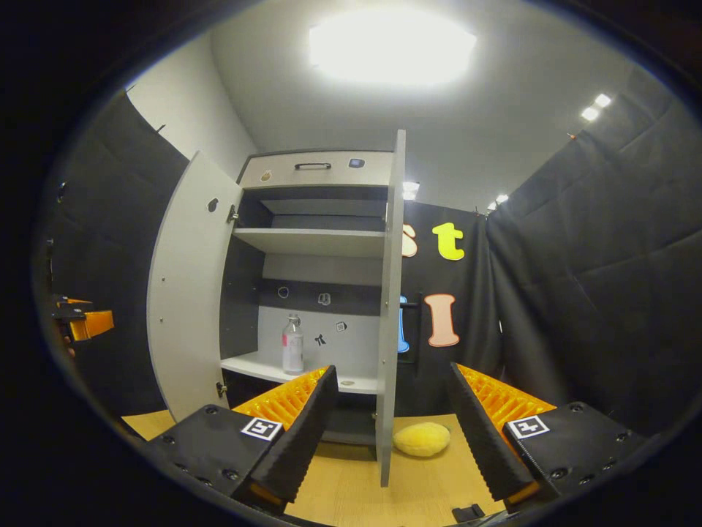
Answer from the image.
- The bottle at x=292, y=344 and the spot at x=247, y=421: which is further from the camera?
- The bottle at x=292, y=344 is the farther one.
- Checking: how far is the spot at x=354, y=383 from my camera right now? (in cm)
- The camera is 61 centimeters from the spot at x=354, y=383.
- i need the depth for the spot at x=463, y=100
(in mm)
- Estimated at 1313 millimeters.
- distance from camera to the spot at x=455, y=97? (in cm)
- Looks like 131 centimeters.
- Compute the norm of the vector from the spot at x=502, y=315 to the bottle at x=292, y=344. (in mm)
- 996 millimeters
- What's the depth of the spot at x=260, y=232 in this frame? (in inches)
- Approximately 26 inches.
